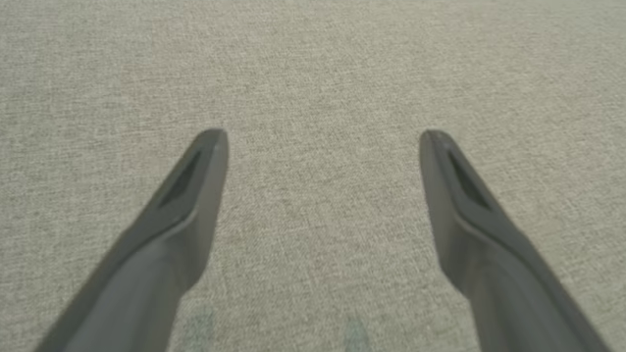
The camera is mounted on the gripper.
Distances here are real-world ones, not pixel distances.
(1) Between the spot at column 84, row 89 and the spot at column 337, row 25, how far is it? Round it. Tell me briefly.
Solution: Estimated: 14 centimetres.
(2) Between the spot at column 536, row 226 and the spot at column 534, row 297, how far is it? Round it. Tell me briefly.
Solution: Estimated: 12 centimetres.
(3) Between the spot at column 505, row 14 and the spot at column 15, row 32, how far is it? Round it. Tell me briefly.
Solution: Estimated: 29 centimetres.
